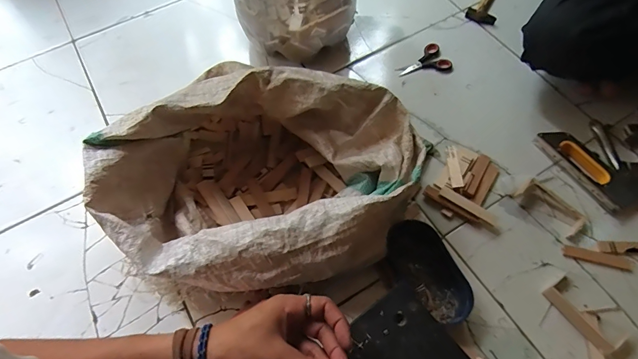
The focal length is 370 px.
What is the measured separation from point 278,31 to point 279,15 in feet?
0.10

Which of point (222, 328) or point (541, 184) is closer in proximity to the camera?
point (222, 328)

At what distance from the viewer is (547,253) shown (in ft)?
1.92

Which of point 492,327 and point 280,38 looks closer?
point 492,327

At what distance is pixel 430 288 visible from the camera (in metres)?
0.57

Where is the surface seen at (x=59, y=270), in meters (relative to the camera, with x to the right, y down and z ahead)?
(-0.410, 0.143, 0.590)

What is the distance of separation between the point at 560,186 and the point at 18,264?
905 mm

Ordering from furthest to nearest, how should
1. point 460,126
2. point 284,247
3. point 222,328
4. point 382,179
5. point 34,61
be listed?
point 34,61 → point 460,126 → point 382,179 → point 284,247 → point 222,328

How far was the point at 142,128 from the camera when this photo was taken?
1.699 ft

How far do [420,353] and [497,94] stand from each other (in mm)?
551

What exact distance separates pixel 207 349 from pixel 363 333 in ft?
0.58

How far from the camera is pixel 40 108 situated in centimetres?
74.2

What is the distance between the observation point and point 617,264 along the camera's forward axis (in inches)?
22.32

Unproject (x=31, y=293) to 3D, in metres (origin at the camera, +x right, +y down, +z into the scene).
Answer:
(-0.446, 0.176, 0.578)

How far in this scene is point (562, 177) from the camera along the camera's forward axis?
2.116 ft

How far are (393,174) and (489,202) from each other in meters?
0.22

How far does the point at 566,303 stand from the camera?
54.1 centimetres

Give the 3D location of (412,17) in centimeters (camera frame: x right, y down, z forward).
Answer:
(22.0, -38.2, 87.8)

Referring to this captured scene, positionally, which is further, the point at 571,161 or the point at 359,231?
the point at 571,161

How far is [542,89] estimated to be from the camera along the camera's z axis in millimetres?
741

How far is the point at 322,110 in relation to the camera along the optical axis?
563 millimetres

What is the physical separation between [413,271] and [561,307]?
8.42 inches

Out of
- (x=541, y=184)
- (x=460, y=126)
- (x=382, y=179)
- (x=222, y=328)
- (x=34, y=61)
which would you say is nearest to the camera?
(x=222, y=328)
